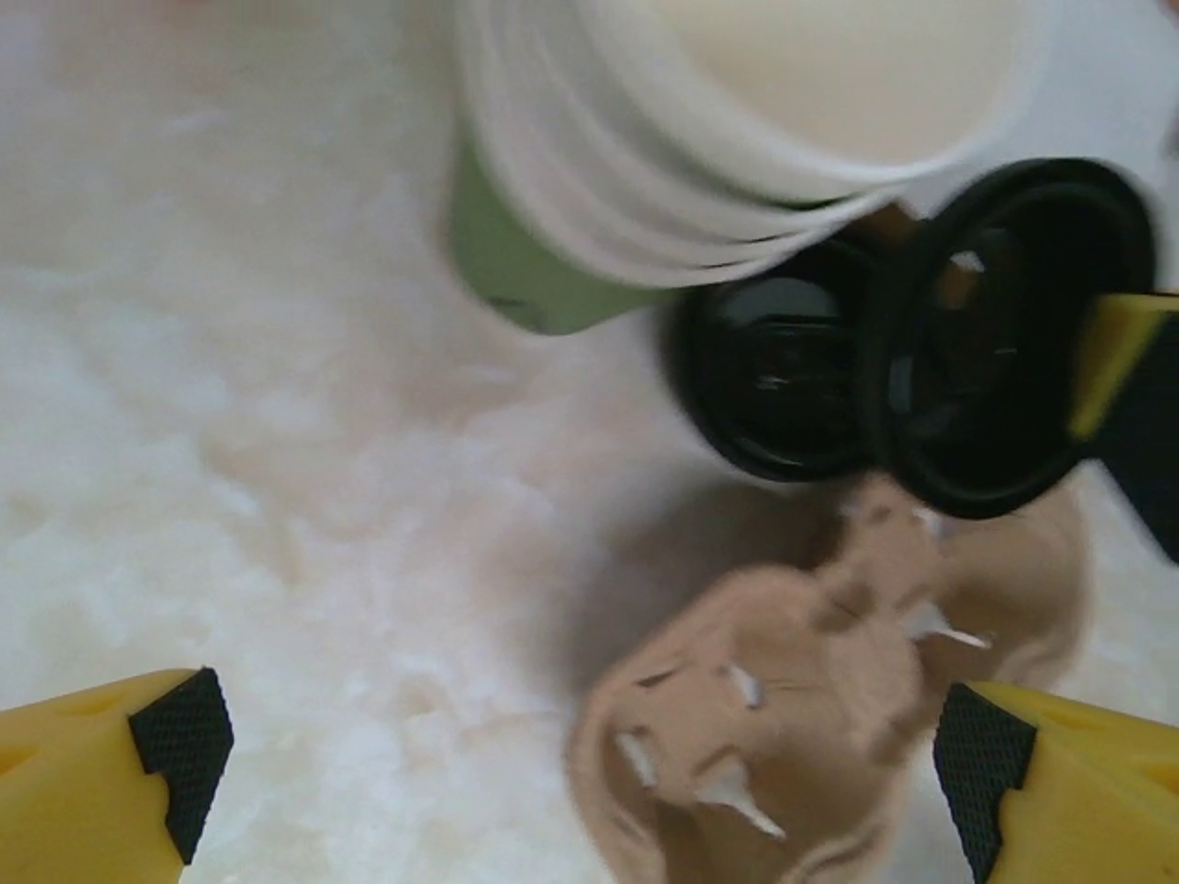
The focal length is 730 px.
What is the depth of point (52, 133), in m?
0.207
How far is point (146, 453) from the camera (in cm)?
20.7
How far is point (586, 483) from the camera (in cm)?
25.2
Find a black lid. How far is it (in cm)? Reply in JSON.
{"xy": [964, 372], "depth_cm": 20.5}
